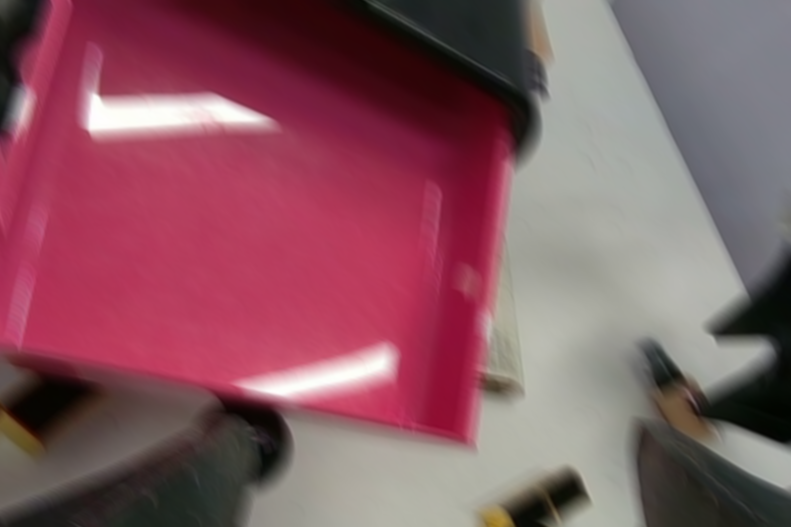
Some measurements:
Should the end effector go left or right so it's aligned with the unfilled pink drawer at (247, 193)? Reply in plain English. To bring the tool in line with the unfilled pink drawer at (247, 193), nudge it left.
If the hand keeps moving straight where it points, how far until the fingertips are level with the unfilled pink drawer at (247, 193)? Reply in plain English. Along where the gripper points, the separation between its tips and the unfilled pink drawer at (247, 193) is 0.131 m.
